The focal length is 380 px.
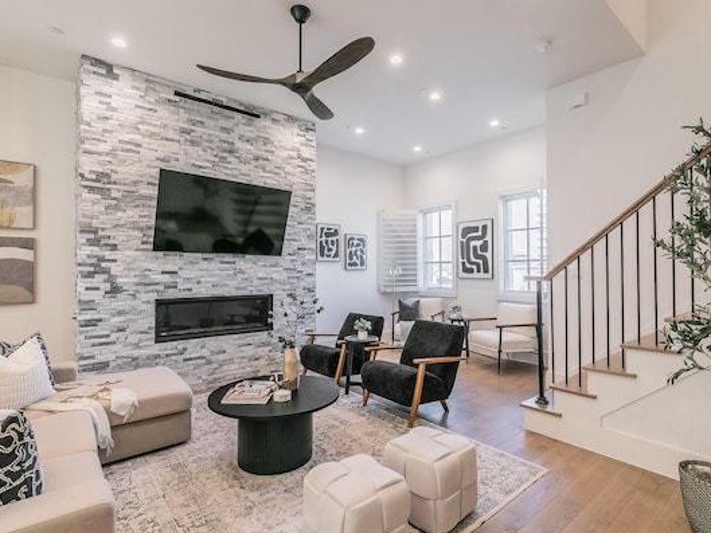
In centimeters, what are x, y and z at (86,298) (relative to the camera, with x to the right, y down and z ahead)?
(-266, 32, 384)

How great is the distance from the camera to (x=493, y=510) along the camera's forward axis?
225cm

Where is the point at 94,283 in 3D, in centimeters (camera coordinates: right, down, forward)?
(-261, 17, 388)

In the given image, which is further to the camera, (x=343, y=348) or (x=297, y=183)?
(x=297, y=183)

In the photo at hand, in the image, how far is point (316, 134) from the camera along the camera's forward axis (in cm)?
602

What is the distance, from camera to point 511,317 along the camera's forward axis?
565 centimetres

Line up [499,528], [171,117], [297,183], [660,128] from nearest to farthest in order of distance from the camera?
[499,528] → [660,128] → [171,117] → [297,183]

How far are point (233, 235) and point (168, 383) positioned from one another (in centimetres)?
211

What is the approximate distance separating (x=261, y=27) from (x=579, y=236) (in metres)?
3.84

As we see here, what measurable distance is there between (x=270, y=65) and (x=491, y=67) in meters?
2.30

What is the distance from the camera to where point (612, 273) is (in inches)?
153

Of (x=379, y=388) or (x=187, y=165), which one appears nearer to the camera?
(x=379, y=388)

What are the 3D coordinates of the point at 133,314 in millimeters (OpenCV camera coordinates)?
(-2347, 511, 4098)

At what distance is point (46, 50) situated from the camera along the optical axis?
371 centimetres

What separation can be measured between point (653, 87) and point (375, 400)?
4.16 meters

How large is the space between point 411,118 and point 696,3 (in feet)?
9.96

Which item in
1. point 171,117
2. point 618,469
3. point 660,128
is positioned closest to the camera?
point 618,469

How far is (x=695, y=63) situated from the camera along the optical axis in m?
3.43

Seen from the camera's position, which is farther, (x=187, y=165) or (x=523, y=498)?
(x=187, y=165)

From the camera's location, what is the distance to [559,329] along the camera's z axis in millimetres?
4283

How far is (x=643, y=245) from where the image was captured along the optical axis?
3.70 m

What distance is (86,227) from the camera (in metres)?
3.85

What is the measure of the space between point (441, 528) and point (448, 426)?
1536mm
